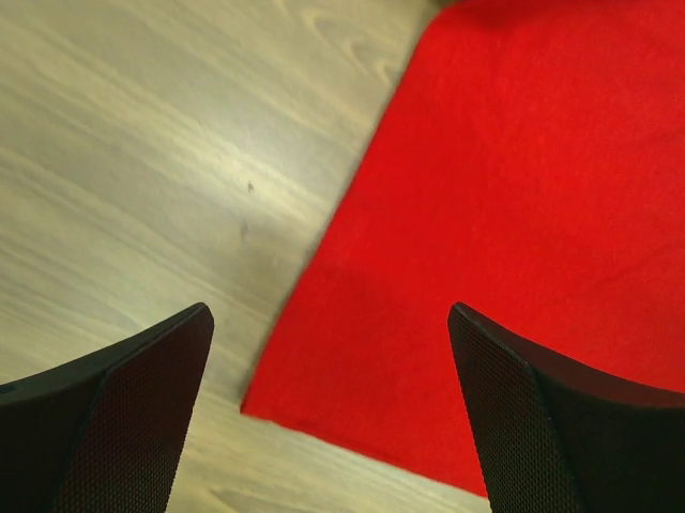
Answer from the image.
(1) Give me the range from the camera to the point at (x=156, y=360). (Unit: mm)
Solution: Around 107 millimeters.
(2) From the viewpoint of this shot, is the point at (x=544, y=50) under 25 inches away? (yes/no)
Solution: Yes.
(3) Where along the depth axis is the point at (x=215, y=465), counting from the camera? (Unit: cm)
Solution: Maybe 26.2 centimeters.
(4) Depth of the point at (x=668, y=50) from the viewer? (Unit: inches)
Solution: 11.4 inches from the camera.
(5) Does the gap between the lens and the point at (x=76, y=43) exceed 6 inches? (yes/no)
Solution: Yes.
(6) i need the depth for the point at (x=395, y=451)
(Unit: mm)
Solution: It's roughly 282 millimeters from the lens.
